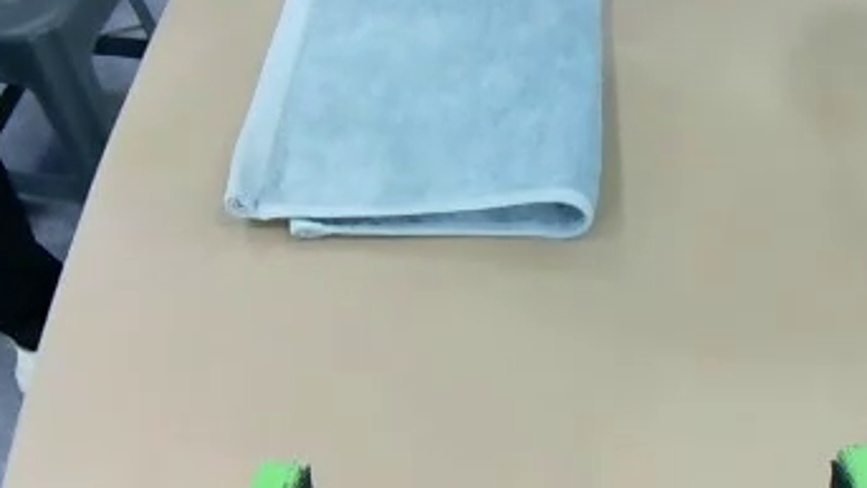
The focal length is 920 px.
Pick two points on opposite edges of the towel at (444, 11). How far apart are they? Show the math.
True span ≈ 18.7 cm
Edges: (284, 11), (600, 11)
Span in the image = 600 - 284 = 316 px
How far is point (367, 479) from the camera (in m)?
0.365
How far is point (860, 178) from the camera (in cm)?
47.8
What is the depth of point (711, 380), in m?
0.404
